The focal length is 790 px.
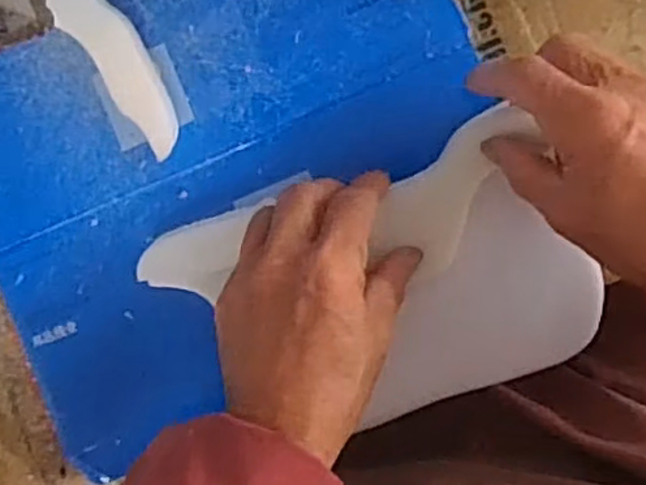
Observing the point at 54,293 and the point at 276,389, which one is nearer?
the point at 276,389

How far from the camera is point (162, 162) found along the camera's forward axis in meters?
0.44

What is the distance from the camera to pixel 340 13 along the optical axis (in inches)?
16.83

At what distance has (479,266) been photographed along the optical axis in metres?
0.42

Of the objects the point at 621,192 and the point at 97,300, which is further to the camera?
the point at 97,300

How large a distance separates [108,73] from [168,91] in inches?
1.33

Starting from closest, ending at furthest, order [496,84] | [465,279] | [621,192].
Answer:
[621,192]
[496,84]
[465,279]

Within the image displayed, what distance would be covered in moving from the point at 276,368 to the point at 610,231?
0.15 meters

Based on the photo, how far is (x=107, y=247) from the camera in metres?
0.45

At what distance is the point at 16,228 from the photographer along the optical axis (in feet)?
1.48

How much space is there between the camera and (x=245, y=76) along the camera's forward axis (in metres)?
0.43

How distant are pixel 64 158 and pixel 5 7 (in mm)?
280

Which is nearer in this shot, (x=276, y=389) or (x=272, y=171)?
(x=276, y=389)

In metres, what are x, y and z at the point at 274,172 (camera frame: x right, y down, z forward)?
(-0.027, -0.039, 0.439)

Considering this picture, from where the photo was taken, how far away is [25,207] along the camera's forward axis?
0.45 m

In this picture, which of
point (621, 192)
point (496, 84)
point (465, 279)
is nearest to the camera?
point (621, 192)

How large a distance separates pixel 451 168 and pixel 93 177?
0.20 meters

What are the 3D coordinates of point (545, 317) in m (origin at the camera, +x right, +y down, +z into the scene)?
(0.116, 0.039, 0.421)

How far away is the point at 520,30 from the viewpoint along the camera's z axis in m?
0.42

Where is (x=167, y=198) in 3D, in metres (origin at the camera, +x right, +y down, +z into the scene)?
(-0.088, -0.025, 0.442)

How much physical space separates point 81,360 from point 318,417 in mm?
181

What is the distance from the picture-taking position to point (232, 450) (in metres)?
0.32

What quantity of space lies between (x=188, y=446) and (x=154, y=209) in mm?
155
